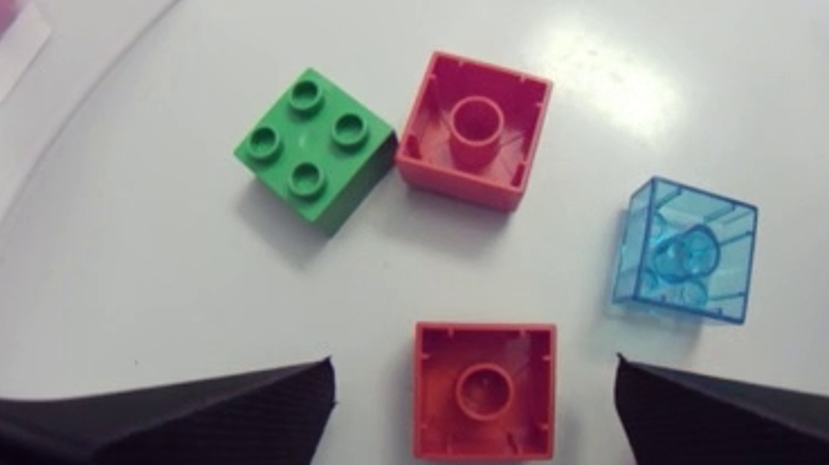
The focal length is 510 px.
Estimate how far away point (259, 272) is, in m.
0.136
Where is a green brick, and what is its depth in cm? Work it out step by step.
Location: (317, 151)
Edge pixels: (278, 197), (360, 104)
Size in pixels = √((360 - 278)² + (197 - 104)²) = 124 px
Real size ≈ 3.1 cm
Depth = focal length × real size / size in pixels = 510 × 3.1 / 124 = 12.8 cm
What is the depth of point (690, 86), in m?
0.149
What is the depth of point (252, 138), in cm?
11.9
